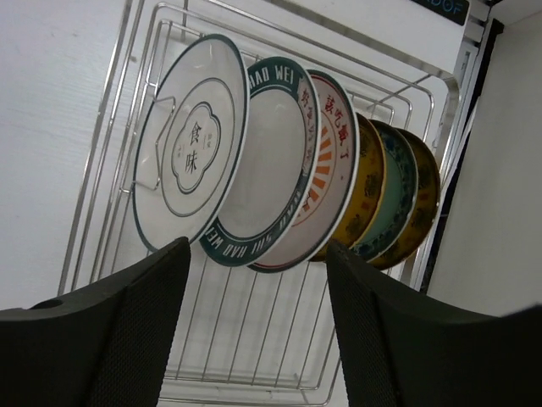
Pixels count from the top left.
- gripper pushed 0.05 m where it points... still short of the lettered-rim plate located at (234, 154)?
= Yep.
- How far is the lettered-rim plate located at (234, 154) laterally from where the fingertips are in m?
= 0.017 left
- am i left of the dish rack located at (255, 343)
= Nope.
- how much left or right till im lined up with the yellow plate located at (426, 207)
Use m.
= 0.143 right
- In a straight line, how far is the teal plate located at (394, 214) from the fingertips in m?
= 0.179
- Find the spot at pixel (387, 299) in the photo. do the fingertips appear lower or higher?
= Higher.
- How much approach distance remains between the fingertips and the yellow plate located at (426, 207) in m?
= 0.105
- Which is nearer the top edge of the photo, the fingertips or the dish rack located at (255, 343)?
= The fingertips.
